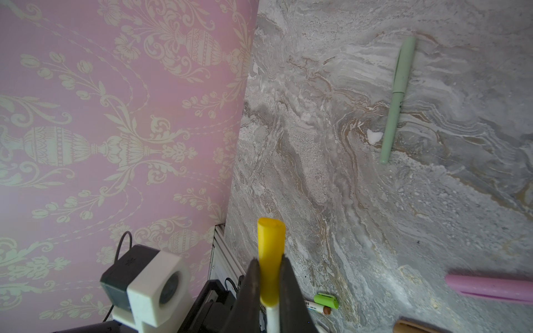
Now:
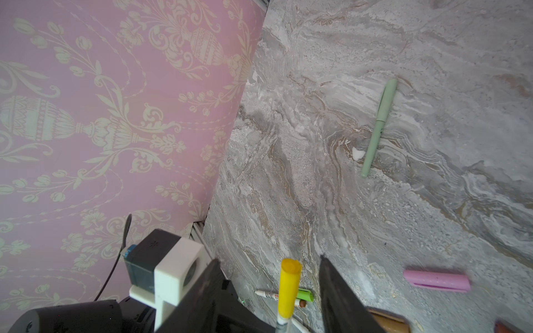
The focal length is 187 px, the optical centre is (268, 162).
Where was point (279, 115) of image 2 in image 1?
[284, 106]
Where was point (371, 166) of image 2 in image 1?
[392, 149]
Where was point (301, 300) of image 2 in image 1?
[324, 307]
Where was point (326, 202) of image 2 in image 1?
[342, 197]
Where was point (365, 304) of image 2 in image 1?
[399, 314]
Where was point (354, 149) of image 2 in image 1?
[369, 131]
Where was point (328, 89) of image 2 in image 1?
[332, 66]
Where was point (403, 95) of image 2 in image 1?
[426, 54]
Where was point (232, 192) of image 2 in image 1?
[246, 193]
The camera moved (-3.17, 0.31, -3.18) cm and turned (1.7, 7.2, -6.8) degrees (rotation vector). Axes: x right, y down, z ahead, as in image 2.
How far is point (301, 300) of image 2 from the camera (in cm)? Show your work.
Match in image 1: (324, 307)
Lens distortion: small, but non-square pixels can throw off triangulation
Depth ≈ 32.7 cm
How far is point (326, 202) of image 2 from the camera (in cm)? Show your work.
Match in image 1: (342, 197)
Lens distortion: small
Without the rotation = (342, 197) rotated by (-1.7, -7.2, 6.8) degrees = (312, 208)
Parallax in x = 312 - 326 = -14 px
Pixels from centre = 312 - 268 = 44 px
Depth = (focal length * move right - pixels from centre * move ahead) / parallax = (187 * (-3.17) - 44 * (-3.18)) / (-14) = (-592.79 - (-139.92)) / (-14) = -452.87 / (-14) = 32.3 cm
